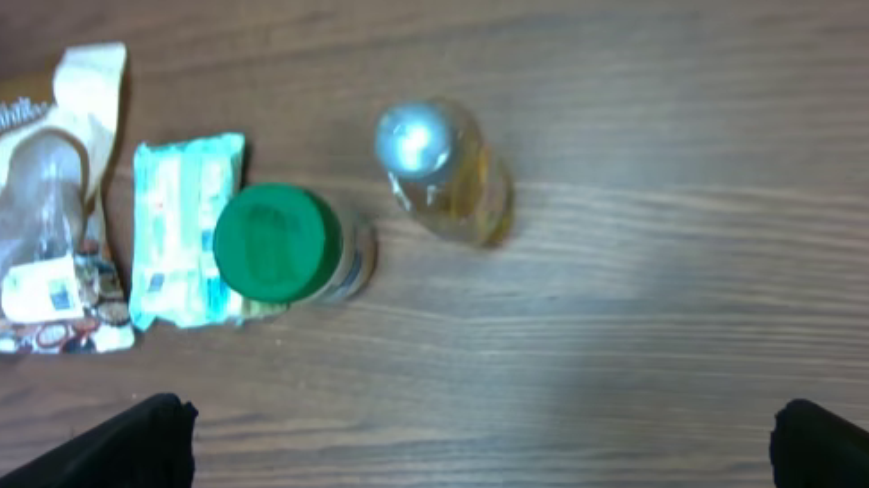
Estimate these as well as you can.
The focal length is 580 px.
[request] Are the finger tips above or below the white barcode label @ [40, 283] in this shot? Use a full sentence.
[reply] The finger tips appear below the white barcode label @ [40, 283] in the shot.
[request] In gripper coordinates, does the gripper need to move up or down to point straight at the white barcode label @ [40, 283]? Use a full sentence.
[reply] For pointing at the white barcode label @ [40, 283], the required vertical shift in the gripper frame is down.
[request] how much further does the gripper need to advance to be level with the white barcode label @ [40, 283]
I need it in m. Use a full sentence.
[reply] For the fingertips to be even with the white barcode label @ [40, 283], the arm must advance 0.251 meters.
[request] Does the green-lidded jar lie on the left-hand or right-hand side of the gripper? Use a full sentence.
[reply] Relative to the end effector, the green-lidded jar falls on the left.
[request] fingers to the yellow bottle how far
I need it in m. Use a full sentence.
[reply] Distance from the claw tips to the yellow bottle is estimated at 0.158 meters.
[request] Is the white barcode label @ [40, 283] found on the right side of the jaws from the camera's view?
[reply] No.
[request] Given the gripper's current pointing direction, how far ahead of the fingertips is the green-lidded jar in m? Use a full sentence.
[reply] Only counting the approach direction, the green-lidded jar is forward of the fingertip plane by 0.202 meters.
